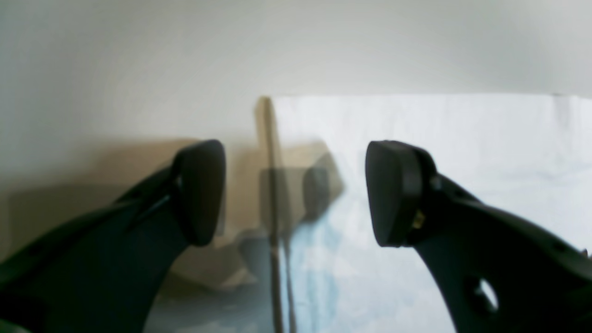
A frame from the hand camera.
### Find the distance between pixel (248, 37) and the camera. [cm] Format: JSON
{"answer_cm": 13.3}

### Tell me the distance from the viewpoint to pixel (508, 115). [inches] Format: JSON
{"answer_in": 6.8}

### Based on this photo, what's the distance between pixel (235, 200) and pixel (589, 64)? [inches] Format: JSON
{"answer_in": 11.2}

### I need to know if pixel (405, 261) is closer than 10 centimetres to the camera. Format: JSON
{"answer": false}

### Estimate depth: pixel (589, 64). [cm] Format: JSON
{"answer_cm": 19.0}

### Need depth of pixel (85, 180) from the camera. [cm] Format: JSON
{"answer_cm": 12.0}

